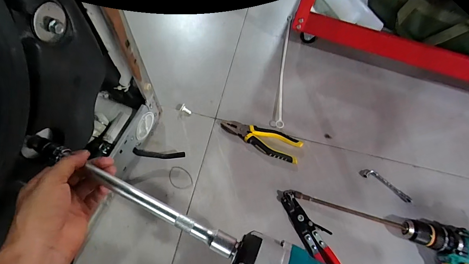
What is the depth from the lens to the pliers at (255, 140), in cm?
58.9
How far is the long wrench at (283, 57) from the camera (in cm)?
65.4
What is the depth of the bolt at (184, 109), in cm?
60.9
